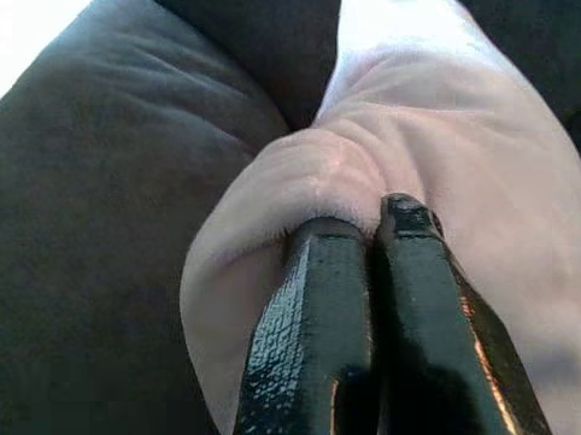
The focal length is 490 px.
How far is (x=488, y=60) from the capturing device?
0.230 meters

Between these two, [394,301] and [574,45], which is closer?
[394,301]

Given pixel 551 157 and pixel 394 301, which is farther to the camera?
pixel 551 157

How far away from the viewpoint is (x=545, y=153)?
0.568ft

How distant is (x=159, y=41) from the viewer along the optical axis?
44.3 centimetres

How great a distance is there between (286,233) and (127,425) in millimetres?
172

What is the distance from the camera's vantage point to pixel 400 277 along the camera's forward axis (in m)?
0.068

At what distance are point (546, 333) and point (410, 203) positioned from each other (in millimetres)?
46

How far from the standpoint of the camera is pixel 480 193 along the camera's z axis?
12.4cm

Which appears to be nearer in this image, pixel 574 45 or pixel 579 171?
pixel 579 171

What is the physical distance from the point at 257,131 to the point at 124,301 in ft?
0.758

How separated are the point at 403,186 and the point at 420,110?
62 mm

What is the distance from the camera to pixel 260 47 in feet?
1.554

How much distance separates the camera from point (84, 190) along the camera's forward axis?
29.3 cm

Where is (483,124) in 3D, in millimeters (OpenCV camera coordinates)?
(71, -34, 172)

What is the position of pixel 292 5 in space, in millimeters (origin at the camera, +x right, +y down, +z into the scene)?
(2, -203, 454)

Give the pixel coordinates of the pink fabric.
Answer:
(453, 129)

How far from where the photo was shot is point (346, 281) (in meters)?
0.066
